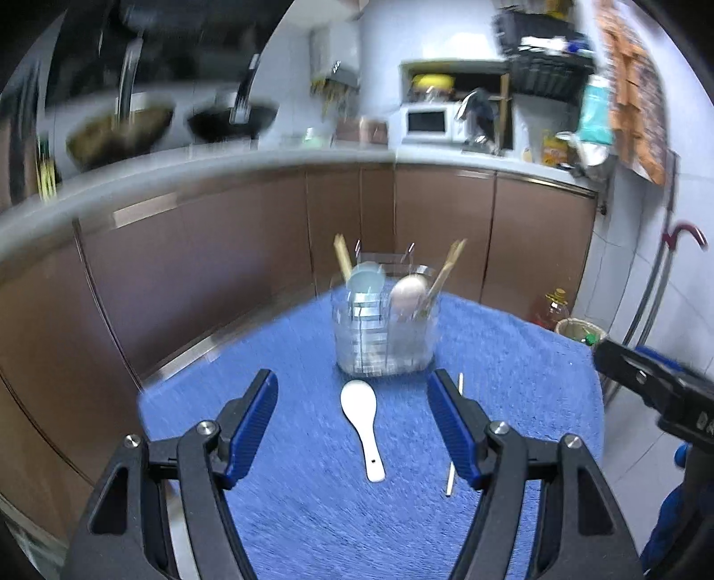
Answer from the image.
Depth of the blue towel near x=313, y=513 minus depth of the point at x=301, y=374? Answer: -18.8 centimetres.
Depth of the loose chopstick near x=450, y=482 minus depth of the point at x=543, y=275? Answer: -72.8 centimetres.
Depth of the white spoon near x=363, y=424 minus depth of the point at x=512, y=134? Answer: -85.4 centimetres.
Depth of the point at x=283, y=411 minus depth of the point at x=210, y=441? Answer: 26.2 centimetres.
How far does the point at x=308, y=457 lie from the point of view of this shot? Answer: 27.0 centimetres.
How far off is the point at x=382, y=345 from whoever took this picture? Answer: 35.5 centimetres.
